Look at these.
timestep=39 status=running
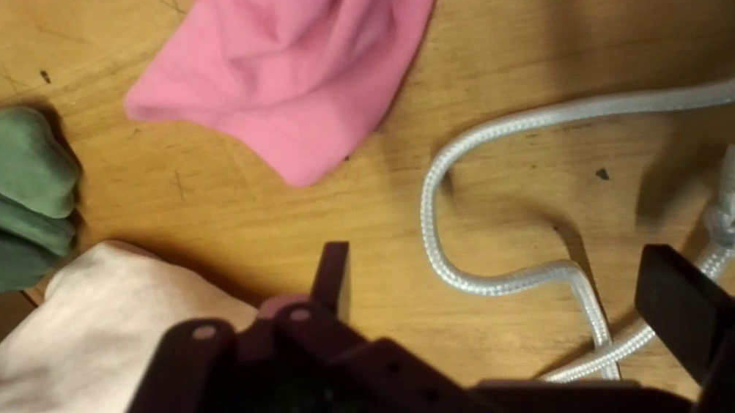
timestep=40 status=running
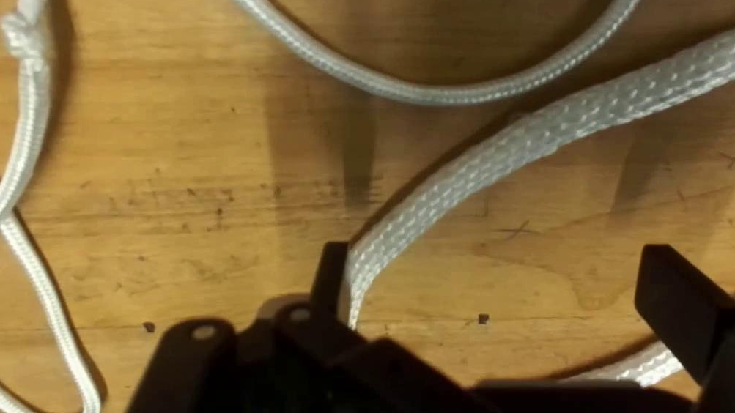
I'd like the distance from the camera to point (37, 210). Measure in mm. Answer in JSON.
{"answer_mm": 198}

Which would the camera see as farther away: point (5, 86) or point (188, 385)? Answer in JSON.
{"answer": "point (5, 86)"}

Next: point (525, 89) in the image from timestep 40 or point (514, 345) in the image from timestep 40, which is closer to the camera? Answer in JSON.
{"answer": "point (525, 89) in the image from timestep 40"}

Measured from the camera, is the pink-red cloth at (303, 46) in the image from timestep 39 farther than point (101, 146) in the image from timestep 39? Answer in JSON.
{"answer": false}

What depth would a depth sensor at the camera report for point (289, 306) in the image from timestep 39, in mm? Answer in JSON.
{"answer_mm": 118}

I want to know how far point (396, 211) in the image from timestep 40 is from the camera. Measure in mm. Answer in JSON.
{"answer_mm": 185}

